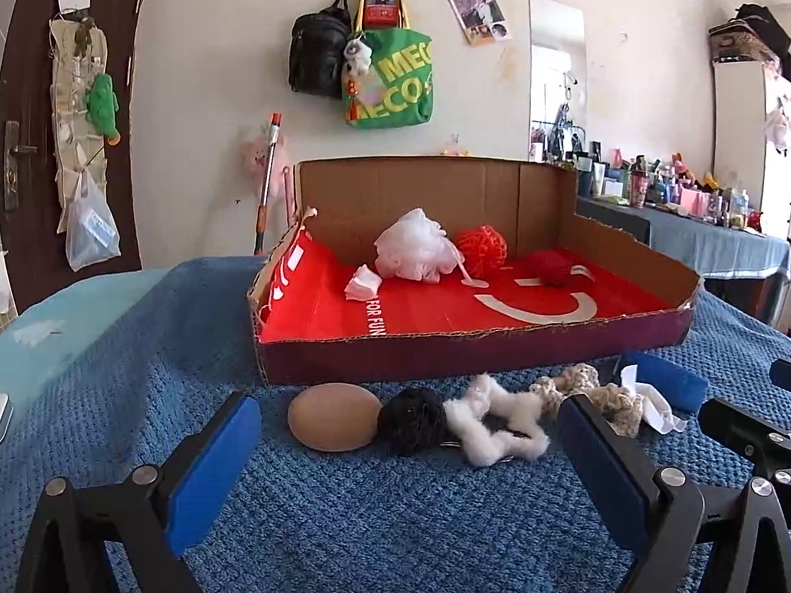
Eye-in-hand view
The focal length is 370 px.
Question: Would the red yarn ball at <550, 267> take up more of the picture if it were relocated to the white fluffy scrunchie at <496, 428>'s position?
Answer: yes

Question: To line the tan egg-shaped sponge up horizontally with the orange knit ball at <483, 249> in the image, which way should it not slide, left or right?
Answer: left

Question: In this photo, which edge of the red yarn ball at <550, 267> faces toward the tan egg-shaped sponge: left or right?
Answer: left

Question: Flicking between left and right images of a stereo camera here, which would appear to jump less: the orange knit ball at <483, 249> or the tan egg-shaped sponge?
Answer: the orange knit ball

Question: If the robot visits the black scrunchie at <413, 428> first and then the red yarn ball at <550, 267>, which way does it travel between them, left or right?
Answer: right

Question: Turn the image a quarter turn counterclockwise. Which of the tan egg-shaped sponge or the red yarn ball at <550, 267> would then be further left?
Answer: the red yarn ball

